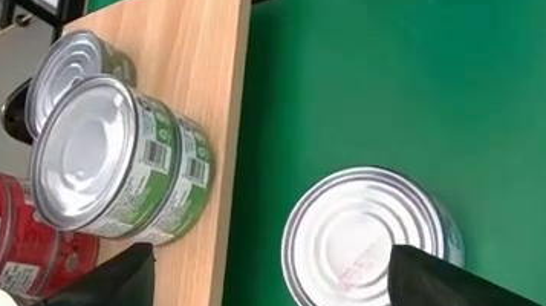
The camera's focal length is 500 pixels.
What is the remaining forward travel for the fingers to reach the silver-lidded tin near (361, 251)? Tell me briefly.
11.6 centimeters forward.

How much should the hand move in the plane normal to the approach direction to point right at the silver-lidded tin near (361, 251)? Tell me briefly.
It's 5.5 centimeters to the right and 5.5 centimeters down.

